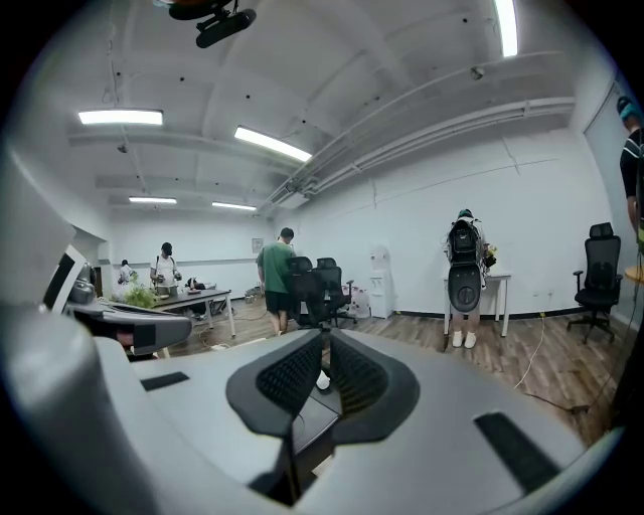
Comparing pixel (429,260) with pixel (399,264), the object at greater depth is pixel (399,264).
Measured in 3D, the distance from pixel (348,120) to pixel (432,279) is 3.13 metres.
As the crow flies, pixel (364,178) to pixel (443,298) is 2.63 metres.
